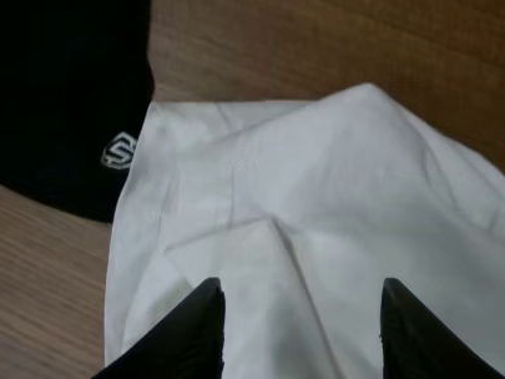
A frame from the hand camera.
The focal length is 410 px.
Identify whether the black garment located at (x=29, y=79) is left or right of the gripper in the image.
Left!
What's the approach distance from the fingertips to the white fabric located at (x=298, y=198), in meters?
I'd say 0.084 meters.
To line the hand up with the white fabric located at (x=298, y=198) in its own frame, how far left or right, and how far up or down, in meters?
In the gripper's own frame, pointing the fingers straight at the white fabric located at (x=298, y=198) calls for a shift of 0.003 meters left and 0.025 meters down.
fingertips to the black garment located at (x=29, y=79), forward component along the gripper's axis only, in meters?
It's 0.094 meters.
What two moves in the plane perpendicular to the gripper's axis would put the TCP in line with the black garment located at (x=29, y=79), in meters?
It's 0.116 meters left and 0.027 meters up in the gripper's frame.
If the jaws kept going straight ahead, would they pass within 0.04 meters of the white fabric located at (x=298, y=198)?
yes
